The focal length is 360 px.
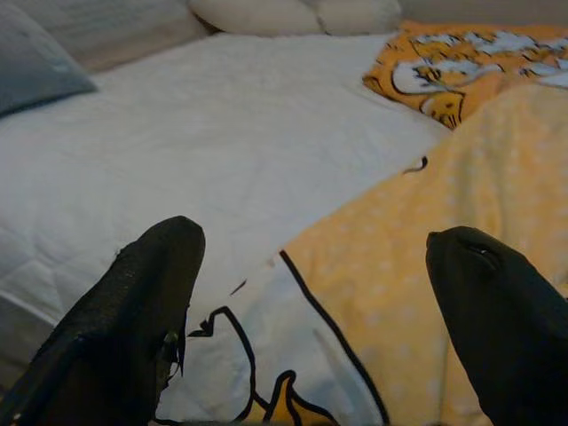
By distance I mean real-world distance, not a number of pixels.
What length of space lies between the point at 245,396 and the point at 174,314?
0.260 metres

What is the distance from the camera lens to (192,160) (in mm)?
549

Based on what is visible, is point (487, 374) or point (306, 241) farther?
point (306, 241)

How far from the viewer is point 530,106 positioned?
434 mm

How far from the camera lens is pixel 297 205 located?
434mm

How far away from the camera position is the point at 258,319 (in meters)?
0.315

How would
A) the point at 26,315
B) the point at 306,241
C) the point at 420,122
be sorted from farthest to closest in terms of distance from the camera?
1. the point at 420,122
2. the point at 26,315
3. the point at 306,241

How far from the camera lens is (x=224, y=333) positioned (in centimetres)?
31.9

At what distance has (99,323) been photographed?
59 mm

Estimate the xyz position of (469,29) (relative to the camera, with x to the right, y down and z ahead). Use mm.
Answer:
(541, -545, 1069)

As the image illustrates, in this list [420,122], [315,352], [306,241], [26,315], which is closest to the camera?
[315,352]

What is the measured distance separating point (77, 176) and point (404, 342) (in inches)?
19.65

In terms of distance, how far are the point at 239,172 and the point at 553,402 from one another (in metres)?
0.469

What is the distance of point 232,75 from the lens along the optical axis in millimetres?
903

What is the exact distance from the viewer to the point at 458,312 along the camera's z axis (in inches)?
3.42

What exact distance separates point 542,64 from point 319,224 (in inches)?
28.76

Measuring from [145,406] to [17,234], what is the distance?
51.2cm

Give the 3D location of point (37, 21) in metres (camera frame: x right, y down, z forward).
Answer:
(-0.628, -0.482, 0.911)

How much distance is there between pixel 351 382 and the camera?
27.3cm

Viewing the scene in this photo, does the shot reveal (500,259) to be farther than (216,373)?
No

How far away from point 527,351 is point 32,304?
1.729ft

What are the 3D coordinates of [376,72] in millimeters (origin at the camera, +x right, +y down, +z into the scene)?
(185, -290, 746)

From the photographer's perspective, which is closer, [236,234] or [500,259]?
[500,259]
